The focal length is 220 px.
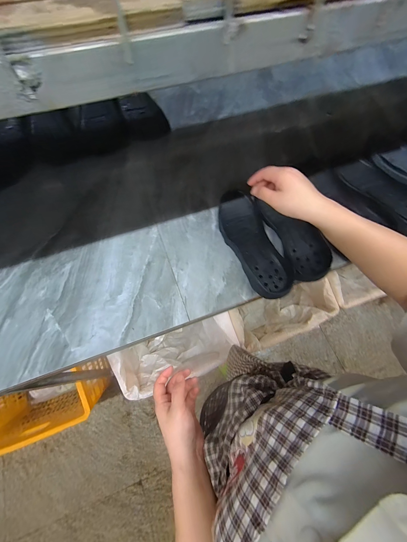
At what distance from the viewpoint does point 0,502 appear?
1.09 m

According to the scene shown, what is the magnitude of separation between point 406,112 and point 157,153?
797mm

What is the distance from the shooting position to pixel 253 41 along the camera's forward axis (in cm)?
15.9

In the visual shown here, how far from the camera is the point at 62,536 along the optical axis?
1017 mm

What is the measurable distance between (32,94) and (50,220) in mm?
436

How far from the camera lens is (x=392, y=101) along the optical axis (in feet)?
2.33

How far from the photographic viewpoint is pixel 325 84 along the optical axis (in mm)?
757

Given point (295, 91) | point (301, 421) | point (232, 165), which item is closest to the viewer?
point (301, 421)

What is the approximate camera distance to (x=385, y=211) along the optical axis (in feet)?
1.53

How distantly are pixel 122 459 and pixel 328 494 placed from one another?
4.418 feet

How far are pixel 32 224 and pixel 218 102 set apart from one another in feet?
2.11

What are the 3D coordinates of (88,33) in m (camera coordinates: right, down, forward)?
(-0.068, -0.141, 0.131)

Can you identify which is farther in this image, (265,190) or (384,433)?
(265,190)

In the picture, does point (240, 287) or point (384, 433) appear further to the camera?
point (240, 287)

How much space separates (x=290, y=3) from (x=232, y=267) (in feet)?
1.26

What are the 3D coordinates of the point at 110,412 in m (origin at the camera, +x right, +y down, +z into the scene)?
(-0.503, 0.765, 1.196)

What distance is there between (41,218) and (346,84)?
3.438ft

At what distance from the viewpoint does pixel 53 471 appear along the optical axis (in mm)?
1117

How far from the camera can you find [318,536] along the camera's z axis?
0.16m

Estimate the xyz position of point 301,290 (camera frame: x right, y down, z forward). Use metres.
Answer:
(0.508, 0.101, 1.152)

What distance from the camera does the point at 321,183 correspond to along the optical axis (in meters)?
0.55

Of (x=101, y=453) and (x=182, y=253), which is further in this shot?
(x=101, y=453)

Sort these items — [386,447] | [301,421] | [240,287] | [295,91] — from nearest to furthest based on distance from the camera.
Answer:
[386,447] → [301,421] → [240,287] → [295,91]
